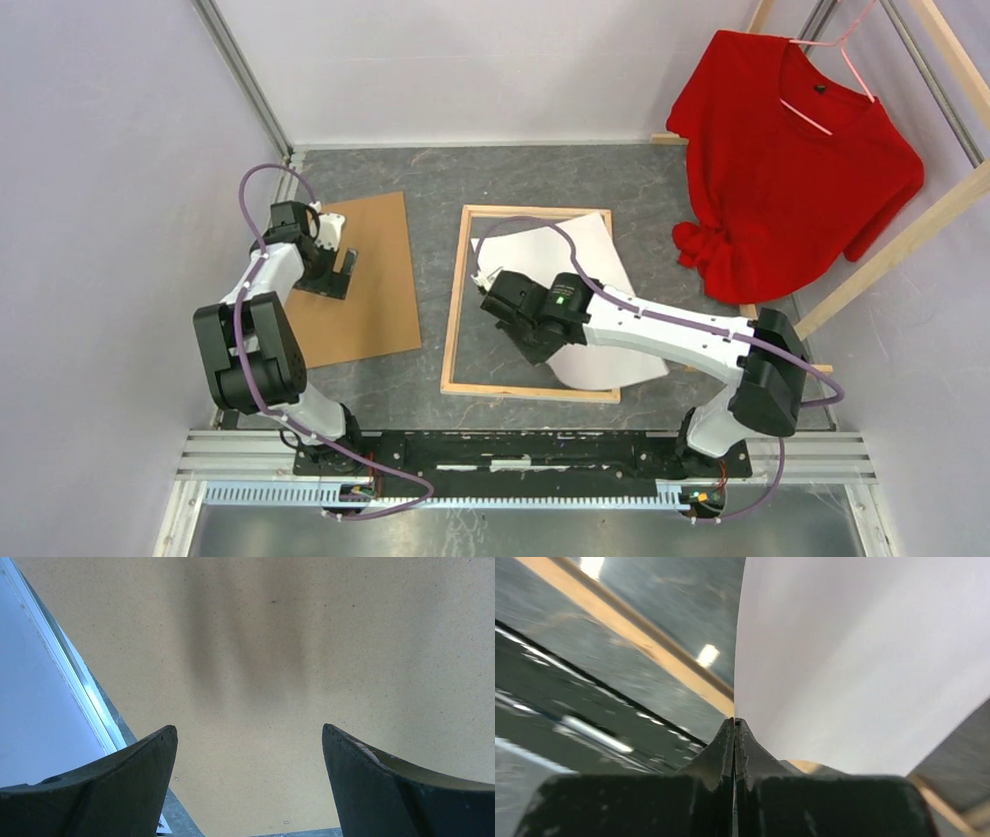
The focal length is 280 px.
Is the spot at pixel <898, 651> less than 12 cm from the camera? True or false? -> False.
I need to know which is nearer the camera, the spot at pixel <931, 696> or the table at <661, 592>. Reply in plain English. -> Checking the spot at pixel <931, 696> against the table at <661, 592>, the one with less depth is the table at <661, 592>.
What's the z-distance of the spot at pixel <907, 667> from the camera (cm)? Reply in plain English. -> The spot at pixel <907, 667> is at a depth of 27.0 cm.
